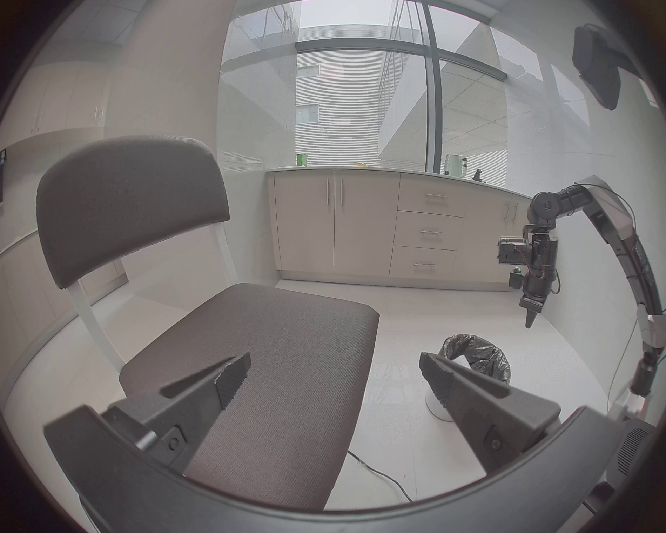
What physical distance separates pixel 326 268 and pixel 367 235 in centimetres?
34.9

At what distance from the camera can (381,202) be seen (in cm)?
100.9

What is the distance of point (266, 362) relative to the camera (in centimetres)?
22.3

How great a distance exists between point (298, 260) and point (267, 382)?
1059 mm

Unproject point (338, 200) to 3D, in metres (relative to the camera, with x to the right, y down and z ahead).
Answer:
(0.035, -0.385, 1.032)

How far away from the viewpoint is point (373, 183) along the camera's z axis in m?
0.967

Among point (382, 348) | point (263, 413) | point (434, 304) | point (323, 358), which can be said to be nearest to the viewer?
point (263, 413)

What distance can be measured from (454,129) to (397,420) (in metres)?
1.998

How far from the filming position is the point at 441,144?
1.144 meters

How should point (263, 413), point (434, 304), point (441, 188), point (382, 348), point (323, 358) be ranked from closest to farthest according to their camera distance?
point (263, 413) → point (323, 358) → point (382, 348) → point (441, 188) → point (434, 304)

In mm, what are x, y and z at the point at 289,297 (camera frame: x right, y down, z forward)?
(-92, 67, 381)

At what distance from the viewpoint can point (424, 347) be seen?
776 mm

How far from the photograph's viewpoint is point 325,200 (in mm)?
1040

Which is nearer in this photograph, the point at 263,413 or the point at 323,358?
the point at 263,413

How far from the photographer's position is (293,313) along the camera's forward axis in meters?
0.329

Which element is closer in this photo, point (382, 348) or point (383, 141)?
point (382, 348)

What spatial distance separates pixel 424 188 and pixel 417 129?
74.0cm

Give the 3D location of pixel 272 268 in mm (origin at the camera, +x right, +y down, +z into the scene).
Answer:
(-413, 14, 1203)

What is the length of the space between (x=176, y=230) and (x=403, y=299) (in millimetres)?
1202

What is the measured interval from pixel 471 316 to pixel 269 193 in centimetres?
148.8

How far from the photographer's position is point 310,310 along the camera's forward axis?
1.119 ft

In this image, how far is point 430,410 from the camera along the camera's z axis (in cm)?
48.2

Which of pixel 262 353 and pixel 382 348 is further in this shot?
pixel 382 348
